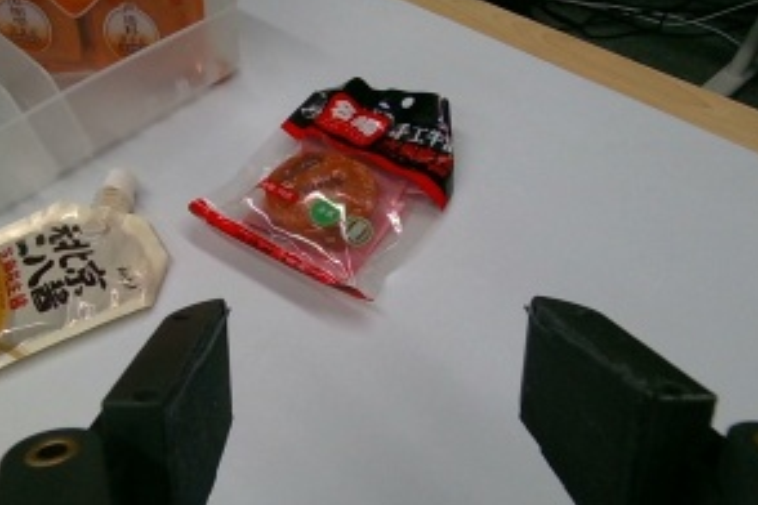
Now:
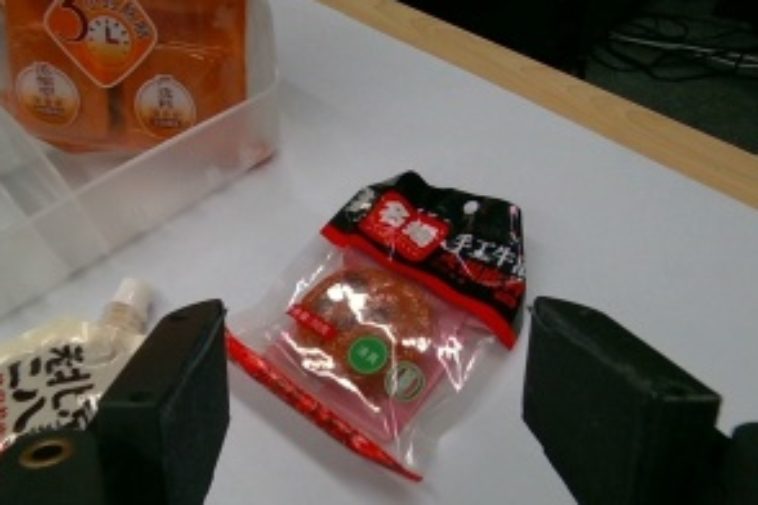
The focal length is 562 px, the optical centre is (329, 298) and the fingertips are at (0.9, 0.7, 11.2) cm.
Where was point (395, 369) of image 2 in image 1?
[348, 222]
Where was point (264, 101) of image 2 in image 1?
[220, 21]
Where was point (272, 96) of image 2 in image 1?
[227, 17]
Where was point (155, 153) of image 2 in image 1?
[127, 62]
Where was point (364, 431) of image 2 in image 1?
[326, 270]
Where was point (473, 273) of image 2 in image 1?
[411, 153]
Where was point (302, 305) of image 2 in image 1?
[269, 179]
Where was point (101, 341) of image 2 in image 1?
[96, 219]
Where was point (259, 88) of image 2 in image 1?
[214, 11]
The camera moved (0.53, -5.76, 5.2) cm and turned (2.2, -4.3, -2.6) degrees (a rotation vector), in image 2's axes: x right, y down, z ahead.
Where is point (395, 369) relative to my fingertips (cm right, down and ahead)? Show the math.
Same point in image 1: (348, 222)
Lens distortion: small
Without the rotation = (348, 222) rotated by (-2.2, 4.3, 2.6) degrees = (393, 245)
Disparity in y = 245 - 369 = -124 px
Pixels from centre = 245 - 298 = -53 px
Depth = (focal length · move down - pixels from centre · move ahead) / disparity = (562 · (-5.76) - (-53) · 5.2) / (-124) = (-3237.12 - (-275.6)) / (-124) = -2961.52 / (-124) = 23.9 cm
Right of the camera = (x - centre x) · depth / focal length = (395 - 329) · 23.9 / 562 = 2.8 cm
Down from the camera = (y - centre y) · depth / focal length = (369 - 298) · 23.9 / 562 = 3.0 cm
From the fingertips = (right, down, depth) - fingertips = (2.8, 3.0, 23.9) - (0.9, 0.7, 11.2) = (1.9, 2.3, 12.7) cm
Is that point where the fingertips would close? no
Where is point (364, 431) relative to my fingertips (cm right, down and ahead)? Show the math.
Same point in image 1: (326, 270)
Lens distortion: small
Without the rotation = (326, 270) rotated by (-2.2, 4.3, 2.6) degrees = (369, 292)
Disparity in y = 292 - 431 = -139 px
Pixels from centre = 292 - 298 = -6 px
Depth = (focal length · move down - pixels from centre · move ahead) / disparity = (562 · (-5.76) - (-6) · 5.2) / (-139) = (-3237.12 - (-31.2)) / (-139) = -3205.92 / (-139) = 23.1 cm
Right of the camera = (x - centre x) · depth / focal length = (364 - 329) · 23.1 / 562 = 1.4 cm
Down from the camera = (y - centre y) · depth / focal length = (431 - 298) · 23.1 / 562 = 5.5 cm
From the fingertips = (right, down, depth) - fingertips = (1.4, 5.5, 23.1) - (0.9, 0.7, 11.2) = (0.5, 4.8, 11.9) cm
Is that point where the fingertips would close? no
